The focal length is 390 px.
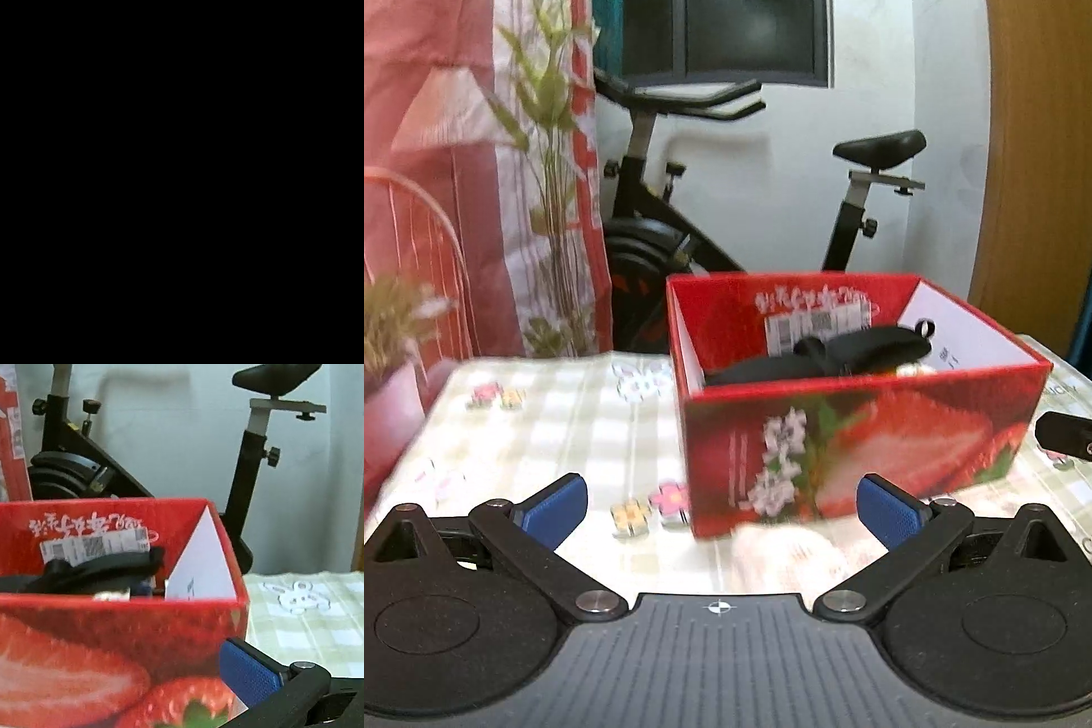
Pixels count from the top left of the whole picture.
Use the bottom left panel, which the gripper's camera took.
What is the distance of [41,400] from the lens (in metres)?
1.06

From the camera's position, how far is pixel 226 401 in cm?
121.7

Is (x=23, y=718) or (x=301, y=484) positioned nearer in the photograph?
(x=23, y=718)

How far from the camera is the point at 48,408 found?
41.67 inches

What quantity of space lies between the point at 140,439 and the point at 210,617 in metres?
1.18

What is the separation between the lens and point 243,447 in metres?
0.99

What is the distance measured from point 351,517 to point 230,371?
611 mm

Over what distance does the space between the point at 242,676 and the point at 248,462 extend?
3.041 ft

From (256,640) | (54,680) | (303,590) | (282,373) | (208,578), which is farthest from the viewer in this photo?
(282,373)

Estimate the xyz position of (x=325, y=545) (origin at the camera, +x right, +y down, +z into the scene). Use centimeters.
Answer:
(48.7, -0.1, 124.7)

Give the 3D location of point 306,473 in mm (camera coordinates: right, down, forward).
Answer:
(424, -237, 1244)

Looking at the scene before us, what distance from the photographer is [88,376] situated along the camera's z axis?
1.28m

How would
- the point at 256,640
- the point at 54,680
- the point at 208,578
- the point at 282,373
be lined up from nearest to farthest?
1. the point at 54,680
2. the point at 208,578
3. the point at 256,640
4. the point at 282,373

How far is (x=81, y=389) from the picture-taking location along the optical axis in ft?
4.28

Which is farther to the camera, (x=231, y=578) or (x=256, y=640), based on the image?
(x=256, y=640)

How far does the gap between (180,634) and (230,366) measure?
3.768 feet

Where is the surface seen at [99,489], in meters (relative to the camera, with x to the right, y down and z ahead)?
(-0.235, -0.163, 1.094)

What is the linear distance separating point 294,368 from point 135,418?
2.134ft

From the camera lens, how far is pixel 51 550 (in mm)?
442

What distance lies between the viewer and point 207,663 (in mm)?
239

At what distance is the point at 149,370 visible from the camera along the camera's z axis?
1.23 m

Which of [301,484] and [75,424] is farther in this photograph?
[301,484]

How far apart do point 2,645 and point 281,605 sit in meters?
0.34
